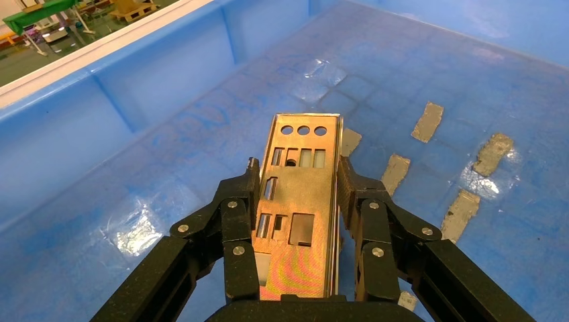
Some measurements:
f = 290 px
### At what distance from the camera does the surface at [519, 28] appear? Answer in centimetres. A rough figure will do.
29

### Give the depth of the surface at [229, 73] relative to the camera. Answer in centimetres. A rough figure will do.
31

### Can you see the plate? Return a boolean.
true

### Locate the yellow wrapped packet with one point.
no yellow wrapped packet in view

